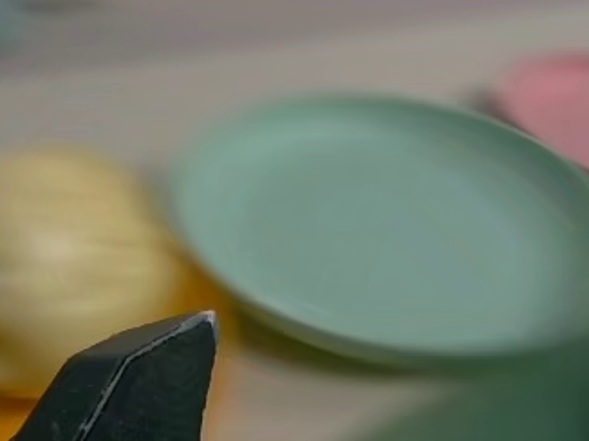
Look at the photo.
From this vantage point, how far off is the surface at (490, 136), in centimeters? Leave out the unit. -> 37.0
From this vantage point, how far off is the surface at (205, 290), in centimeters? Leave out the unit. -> 26.9
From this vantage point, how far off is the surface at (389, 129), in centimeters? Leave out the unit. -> 37.6
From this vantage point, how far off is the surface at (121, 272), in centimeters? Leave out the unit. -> 21.6
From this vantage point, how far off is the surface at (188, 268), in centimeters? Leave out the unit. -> 27.4
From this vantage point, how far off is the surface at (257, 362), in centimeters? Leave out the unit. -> 24.9
